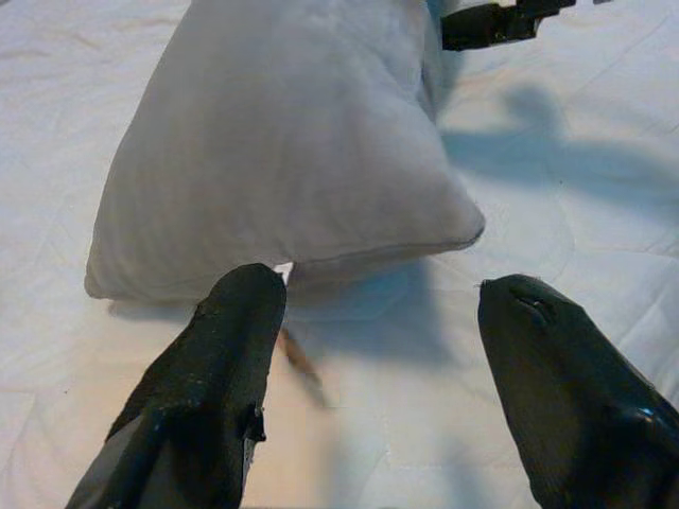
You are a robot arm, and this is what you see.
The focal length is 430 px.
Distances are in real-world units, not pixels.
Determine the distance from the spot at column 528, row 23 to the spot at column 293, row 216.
21.7 cm
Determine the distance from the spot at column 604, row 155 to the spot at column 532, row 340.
29.3 cm
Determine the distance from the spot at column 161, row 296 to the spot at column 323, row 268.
11.1 cm
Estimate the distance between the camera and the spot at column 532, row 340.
7.6 cm
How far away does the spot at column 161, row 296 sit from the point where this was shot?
25.3 cm
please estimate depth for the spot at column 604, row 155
30.9 cm
